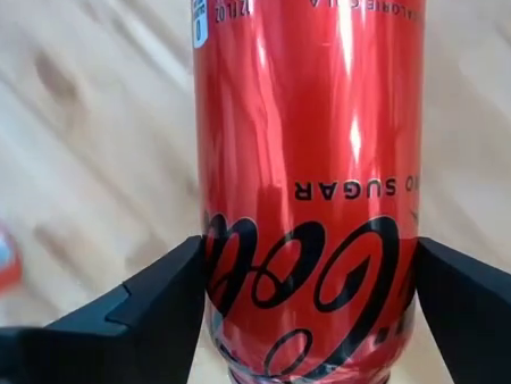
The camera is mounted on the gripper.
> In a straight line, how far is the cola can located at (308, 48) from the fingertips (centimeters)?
Around 5.9 centimeters
